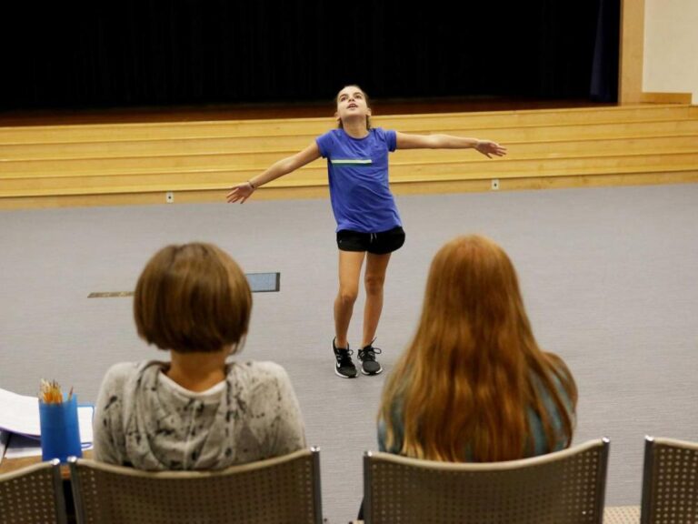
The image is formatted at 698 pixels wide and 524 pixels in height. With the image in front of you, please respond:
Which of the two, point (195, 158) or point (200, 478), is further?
point (195, 158)

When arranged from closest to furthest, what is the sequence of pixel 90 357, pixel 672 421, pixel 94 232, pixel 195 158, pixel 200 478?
pixel 200 478 → pixel 672 421 → pixel 90 357 → pixel 94 232 → pixel 195 158

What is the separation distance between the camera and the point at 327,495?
291 centimetres

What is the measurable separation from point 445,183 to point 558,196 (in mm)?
1134

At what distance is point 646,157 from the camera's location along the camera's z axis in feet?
30.3

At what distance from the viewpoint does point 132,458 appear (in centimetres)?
163

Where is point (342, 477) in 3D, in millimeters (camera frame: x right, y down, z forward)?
(-24, 750, 3029)

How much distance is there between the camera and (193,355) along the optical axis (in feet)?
5.40

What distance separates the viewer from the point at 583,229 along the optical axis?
696 cm

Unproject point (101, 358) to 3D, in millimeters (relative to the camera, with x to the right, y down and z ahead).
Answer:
(-1233, 482, 4320)

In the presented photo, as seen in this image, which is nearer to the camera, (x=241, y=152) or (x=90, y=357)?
(x=90, y=357)

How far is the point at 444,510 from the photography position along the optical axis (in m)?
1.58

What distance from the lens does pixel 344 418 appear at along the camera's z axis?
139 inches

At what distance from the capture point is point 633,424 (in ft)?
11.1

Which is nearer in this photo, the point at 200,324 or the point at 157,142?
the point at 200,324

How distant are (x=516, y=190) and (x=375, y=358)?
16.9 ft

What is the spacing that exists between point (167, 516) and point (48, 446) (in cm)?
46

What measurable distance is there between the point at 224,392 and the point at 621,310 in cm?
367

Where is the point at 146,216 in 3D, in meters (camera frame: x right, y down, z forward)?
(-1.87, -0.42, 8.02)

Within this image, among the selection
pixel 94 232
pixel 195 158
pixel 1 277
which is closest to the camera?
pixel 1 277

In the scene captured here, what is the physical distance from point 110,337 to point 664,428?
282cm

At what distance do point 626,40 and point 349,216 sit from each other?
8.37 meters

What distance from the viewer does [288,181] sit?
28.8 feet
